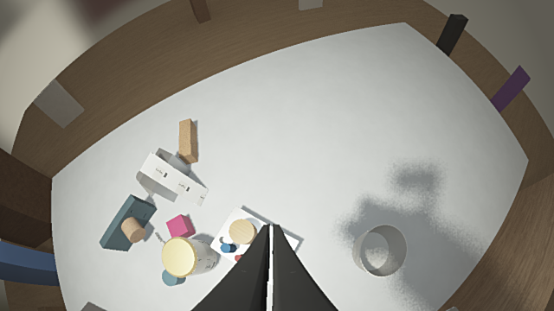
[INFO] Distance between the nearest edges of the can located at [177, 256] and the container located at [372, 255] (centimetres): 28 centimetres
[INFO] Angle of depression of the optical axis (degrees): 64 deg
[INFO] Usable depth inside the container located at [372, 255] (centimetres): 7 centimetres
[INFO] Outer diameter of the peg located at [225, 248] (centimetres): 2 centimetres
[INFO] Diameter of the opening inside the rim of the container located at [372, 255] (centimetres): 10 centimetres
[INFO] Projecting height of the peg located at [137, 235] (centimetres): 4 centimetres
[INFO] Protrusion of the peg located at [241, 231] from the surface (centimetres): 4 centimetres
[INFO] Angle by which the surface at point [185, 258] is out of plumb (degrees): 90 deg
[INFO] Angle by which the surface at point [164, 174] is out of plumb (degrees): 34 deg
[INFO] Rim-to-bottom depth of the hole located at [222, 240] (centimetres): 2 centimetres
